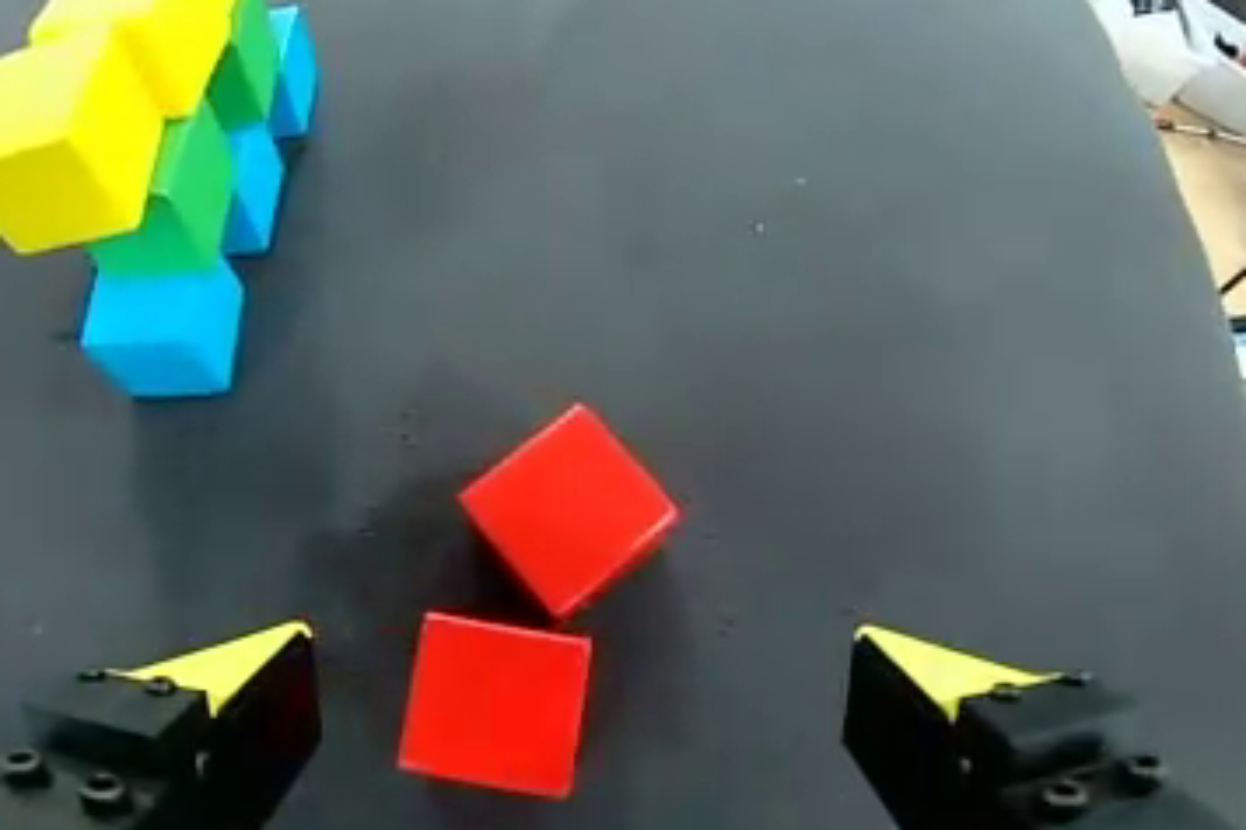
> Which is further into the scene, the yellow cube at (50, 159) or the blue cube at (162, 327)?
The blue cube
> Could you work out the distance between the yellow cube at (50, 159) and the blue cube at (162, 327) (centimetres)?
5.4 centimetres
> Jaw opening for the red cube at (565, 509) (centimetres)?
3.1 centimetres
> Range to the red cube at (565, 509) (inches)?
5.4 inches
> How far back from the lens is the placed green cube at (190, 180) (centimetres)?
13.8 centimetres
